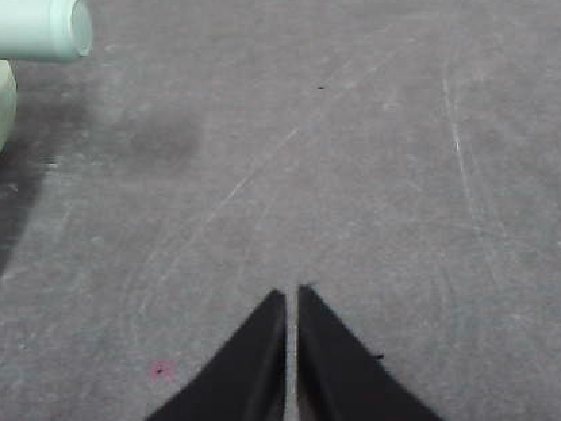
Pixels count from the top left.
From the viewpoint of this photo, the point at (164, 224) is 32.7 centimetres away.
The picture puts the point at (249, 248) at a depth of 31.0 centimetres.
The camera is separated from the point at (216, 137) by 39.5 centimetres.
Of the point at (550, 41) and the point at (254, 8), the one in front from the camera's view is the point at (550, 41).
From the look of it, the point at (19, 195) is 34.9 centimetres from the camera.
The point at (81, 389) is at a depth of 24.9 centimetres.
